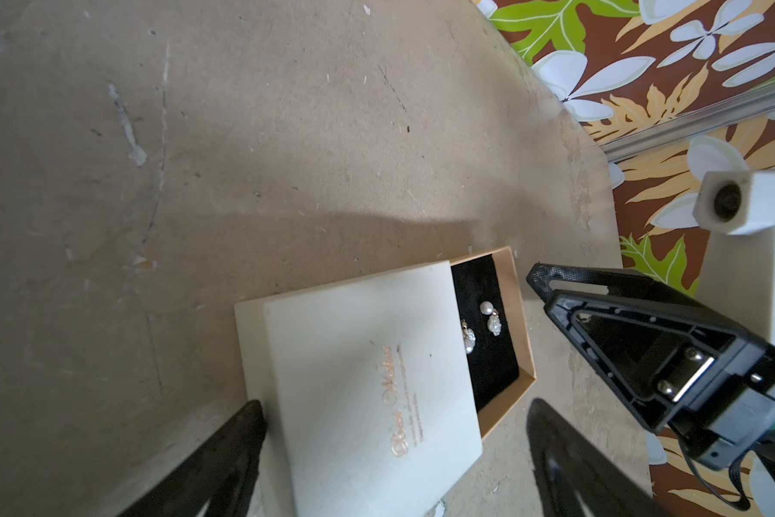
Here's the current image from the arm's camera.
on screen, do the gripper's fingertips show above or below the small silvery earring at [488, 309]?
below
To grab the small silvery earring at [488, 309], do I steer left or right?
right
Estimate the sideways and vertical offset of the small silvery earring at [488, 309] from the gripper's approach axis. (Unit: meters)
right: 0.056 m, then down: 0.025 m
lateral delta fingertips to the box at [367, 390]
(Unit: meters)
left: 0.012 m
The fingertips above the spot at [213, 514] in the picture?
yes
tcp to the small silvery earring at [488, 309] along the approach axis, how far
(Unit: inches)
3.4 in
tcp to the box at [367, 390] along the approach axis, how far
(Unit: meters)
0.011 m
